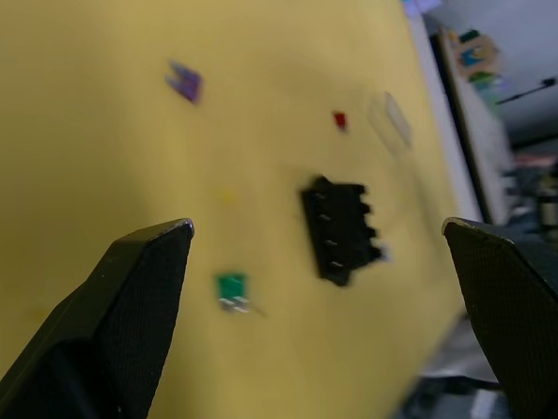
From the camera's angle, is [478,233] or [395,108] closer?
[478,233]

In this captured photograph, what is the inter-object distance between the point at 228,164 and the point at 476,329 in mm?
160

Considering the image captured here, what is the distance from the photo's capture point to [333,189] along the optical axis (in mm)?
257

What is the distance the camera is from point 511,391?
7.2 centimetres

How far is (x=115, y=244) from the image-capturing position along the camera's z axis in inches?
3.00

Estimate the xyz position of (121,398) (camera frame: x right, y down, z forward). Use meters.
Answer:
(-0.027, 0.032, 0.063)

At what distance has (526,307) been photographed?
68 millimetres

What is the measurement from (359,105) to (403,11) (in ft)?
1.166

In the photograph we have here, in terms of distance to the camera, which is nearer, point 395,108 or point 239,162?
point 239,162

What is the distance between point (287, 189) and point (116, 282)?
19.5 centimetres

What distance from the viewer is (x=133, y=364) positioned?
0.068m

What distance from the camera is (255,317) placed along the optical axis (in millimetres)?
211

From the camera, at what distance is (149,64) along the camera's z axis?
186 millimetres

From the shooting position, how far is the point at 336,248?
25.4cm

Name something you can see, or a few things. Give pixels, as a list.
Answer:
- faint clear rectangle [397, 124]

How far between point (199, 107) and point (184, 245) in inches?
5.13

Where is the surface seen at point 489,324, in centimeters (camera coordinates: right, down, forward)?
(4.6, 2.5, 8.0)

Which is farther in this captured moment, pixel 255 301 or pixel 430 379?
pixel 430 379
